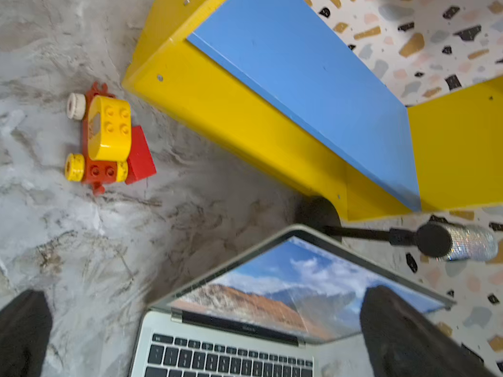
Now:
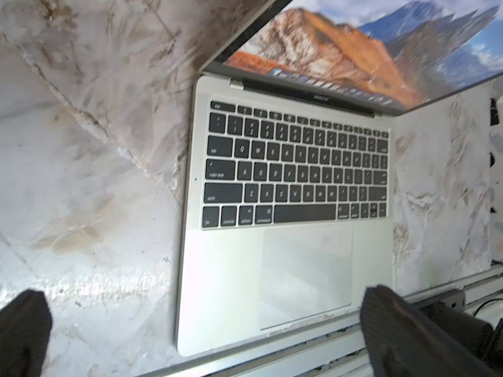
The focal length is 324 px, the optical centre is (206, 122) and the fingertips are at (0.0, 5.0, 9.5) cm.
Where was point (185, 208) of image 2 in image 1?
out of view
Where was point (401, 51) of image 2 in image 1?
[300, 308]
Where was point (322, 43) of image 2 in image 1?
[239, 300]
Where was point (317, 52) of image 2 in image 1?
[237, 304]
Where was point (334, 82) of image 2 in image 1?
[256, 320]
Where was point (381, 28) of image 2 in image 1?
[279, 296]
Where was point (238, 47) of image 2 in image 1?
[177, 298]
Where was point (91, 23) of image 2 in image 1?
[72, 268]
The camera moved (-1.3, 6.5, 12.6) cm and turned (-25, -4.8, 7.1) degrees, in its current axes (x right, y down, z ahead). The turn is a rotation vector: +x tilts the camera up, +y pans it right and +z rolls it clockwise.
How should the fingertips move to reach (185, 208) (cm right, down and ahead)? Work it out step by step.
Same point in image 1: out of view, so can't triangulate
Depth by eye ≈ 26.9 cm
Right of the camera ≈ -1.7 cm
Down from the camera ≈ 6.7 cm
From the fingertips = (right, down, depth) - fingertips = (-1.7, 6.7, 26.9) - (0.0, 5.0, 9.5) = (-1.7, 1.7, 17.4) cm
Is that point where the fingertips would close? no
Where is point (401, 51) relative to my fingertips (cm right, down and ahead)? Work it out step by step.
Same point in image 1: (300, 308)
Lens distortion: small, but non-square pixels can throw off triangulation
Depth by eye ≈ 27.1 cm
Right of the camera ≈ 16.4 cm
Down from the camera ≈ -5.6 cm
From the fingertips = (right, down, depth) - fingertips = (16.4, -5.6, 27.1) - (0.0, 5.0, 9.5) = (16.4, -10.6, 17.6) cm
Is that point where the fingertips would close? no
